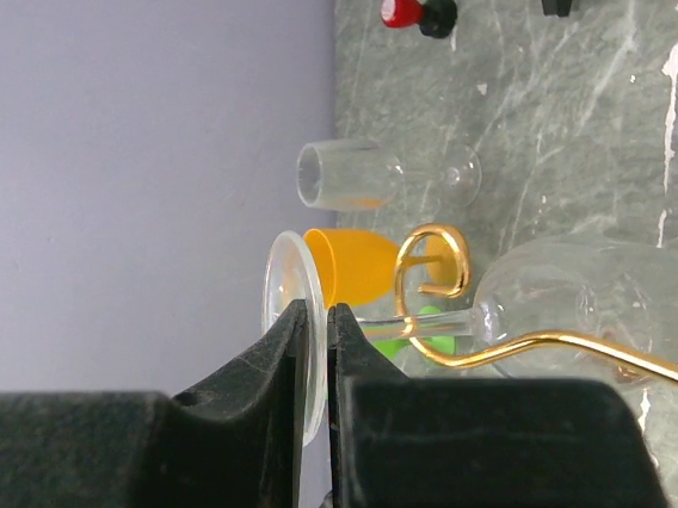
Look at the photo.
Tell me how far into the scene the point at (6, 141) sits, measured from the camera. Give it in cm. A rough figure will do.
The point at (6, 141) sits about 59 centimetres away.

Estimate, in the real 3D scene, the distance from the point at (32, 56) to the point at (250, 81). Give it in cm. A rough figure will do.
I'd say 28 centimetres.

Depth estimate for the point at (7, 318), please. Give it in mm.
Roughly 610 millimetres.

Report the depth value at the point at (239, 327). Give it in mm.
I'd estimate 759 millimetres.

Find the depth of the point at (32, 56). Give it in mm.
Looks like 587 millimetres.

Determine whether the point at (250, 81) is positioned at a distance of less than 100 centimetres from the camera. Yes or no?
yes

